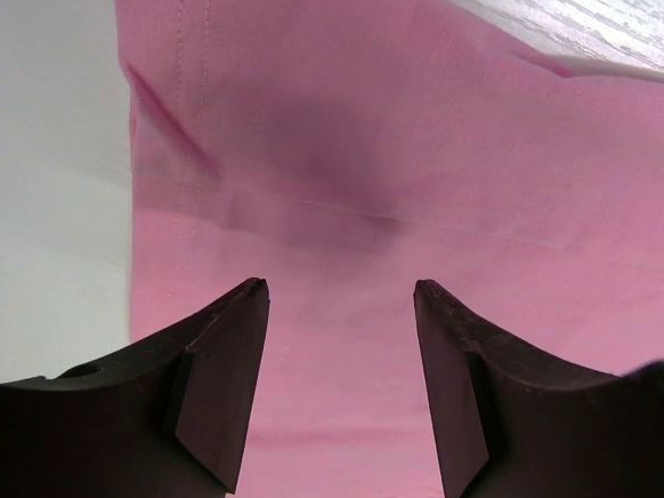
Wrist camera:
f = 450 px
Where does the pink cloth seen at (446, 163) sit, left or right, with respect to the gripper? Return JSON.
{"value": "right"}
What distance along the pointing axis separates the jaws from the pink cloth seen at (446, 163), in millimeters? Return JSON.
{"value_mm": 32}
